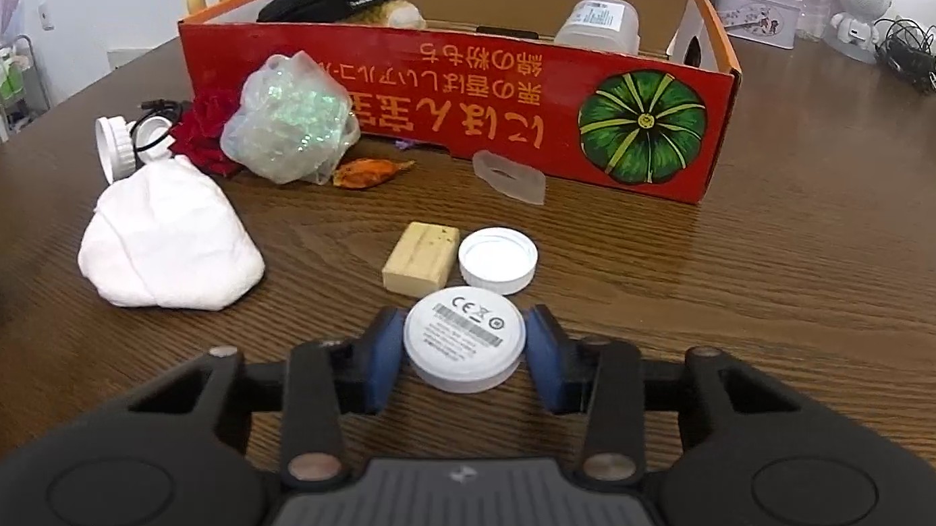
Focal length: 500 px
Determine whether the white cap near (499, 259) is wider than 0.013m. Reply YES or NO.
YES

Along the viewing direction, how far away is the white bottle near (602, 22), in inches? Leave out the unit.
10.0

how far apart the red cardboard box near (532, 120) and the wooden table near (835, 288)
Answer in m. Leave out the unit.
0.167

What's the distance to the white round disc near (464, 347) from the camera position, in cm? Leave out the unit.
15.7

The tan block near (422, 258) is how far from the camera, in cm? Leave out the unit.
18.9

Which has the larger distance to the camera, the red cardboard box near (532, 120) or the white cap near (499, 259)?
red cardboard box

